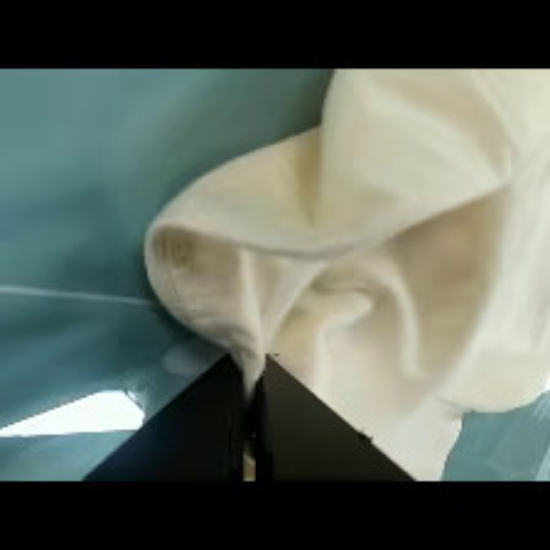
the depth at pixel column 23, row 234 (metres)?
0.125 metres
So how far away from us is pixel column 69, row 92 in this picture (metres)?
0.120 metres
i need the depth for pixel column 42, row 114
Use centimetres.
11.8 centimetres
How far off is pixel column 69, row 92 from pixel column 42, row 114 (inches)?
0.3 inches
